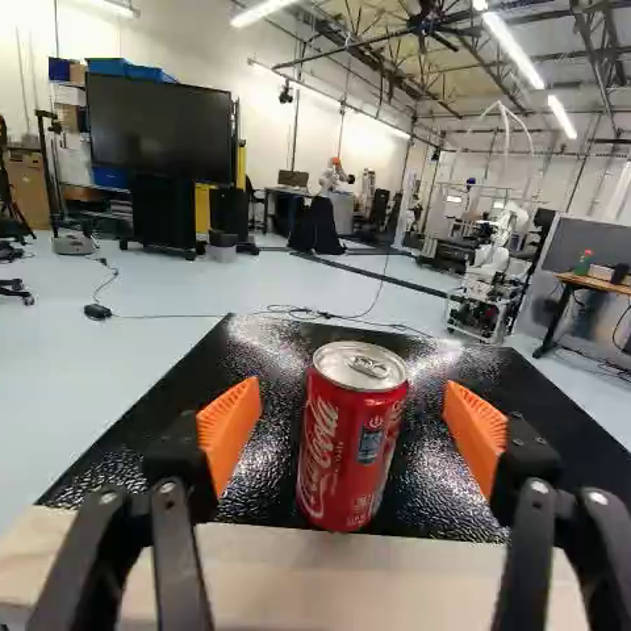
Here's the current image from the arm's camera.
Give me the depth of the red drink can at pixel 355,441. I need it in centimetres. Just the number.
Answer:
16.2
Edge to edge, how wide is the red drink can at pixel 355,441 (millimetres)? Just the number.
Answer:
53
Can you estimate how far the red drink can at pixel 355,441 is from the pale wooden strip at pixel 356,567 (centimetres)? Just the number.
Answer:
7.5
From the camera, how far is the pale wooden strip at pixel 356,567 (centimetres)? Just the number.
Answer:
17.4
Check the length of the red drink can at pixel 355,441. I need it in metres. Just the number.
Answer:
0.114
